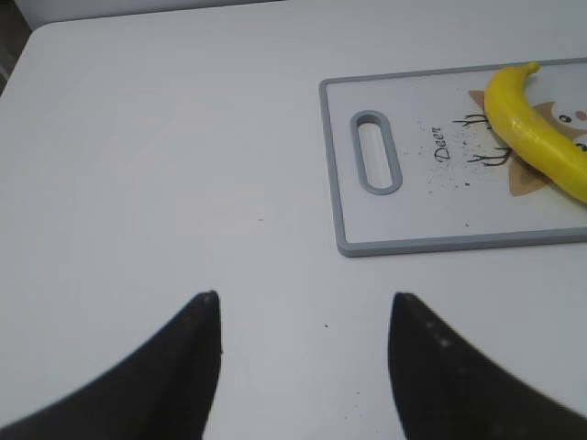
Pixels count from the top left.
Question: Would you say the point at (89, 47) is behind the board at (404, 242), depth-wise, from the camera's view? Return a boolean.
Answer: True

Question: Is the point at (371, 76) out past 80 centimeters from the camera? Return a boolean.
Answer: False

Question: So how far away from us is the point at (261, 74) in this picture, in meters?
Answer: 0.537 meters

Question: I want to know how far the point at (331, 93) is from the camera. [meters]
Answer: 0.506 meters

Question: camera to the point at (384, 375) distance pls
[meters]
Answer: 0.328 meters

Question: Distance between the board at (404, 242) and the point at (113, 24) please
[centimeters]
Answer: 49.8 centimeters

